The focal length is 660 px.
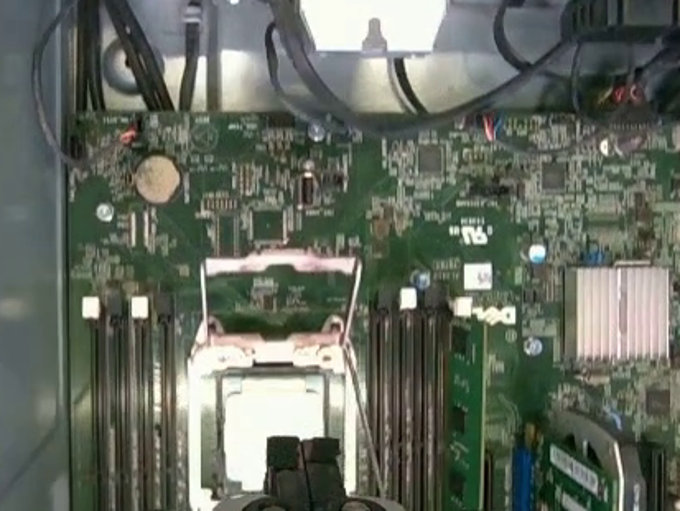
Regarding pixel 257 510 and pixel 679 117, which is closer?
pixel 257 510

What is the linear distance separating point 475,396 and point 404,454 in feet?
0.16

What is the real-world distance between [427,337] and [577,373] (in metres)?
0.07

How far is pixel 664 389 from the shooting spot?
330 millimetres

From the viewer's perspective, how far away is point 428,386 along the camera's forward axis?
0.31 metres

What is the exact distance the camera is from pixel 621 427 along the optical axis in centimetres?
32.8

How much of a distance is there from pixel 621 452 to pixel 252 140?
18.9 centimetres

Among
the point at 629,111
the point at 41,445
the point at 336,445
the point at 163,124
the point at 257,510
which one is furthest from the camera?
the point at 629,111

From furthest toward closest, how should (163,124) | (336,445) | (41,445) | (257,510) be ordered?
(163,124) > (41,445) > (336,445) > (257,510)

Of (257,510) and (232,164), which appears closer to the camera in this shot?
(257,510)

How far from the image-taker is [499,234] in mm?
310

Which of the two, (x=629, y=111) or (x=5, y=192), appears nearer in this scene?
(x=5, y=192)

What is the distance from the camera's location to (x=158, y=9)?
0.957 feet

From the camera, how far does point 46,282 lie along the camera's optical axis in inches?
10.05

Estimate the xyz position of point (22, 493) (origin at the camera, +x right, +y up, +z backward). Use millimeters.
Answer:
(-113, -85, -225)

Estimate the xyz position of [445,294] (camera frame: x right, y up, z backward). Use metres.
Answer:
(0.047, -0.017, -0.306)

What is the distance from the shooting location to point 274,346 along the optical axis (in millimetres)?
289

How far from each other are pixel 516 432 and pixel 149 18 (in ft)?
0.85

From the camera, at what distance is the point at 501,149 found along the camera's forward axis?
30.7 cm

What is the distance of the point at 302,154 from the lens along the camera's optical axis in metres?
0.29

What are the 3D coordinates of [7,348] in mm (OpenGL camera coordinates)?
(-111, -31, -209)

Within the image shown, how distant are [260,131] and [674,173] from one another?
195mm

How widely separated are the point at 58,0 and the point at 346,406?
21.7 cm
